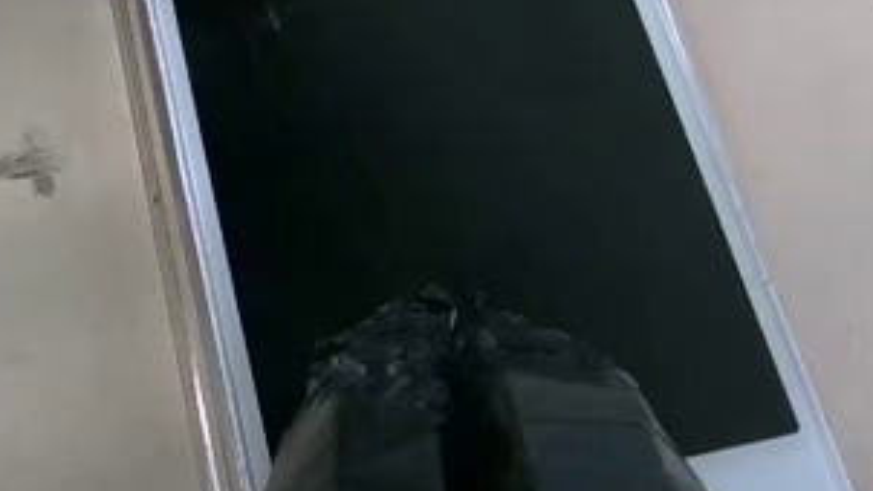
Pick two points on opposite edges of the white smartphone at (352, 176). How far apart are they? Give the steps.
Actual size: about 6.1 cm
Edges: (154, 213), (708, 110)
Size in pixels = sqrt((708 - 154)^2 + (213 - 110)^2) = 563 px
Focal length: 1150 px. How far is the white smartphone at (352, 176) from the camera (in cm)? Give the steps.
Distance from the camera = focal length * actual size / size in pixels = 1150 * 6.1 / 563 = 12.5 cm
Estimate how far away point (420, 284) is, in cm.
11.3
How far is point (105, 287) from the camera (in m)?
0.114
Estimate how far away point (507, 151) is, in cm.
12.0
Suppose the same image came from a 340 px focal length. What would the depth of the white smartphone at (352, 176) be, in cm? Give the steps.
Distance from the camera = focal length * actual size / size in pixels = 340 * 6.1 / 563 = 3.7 cm
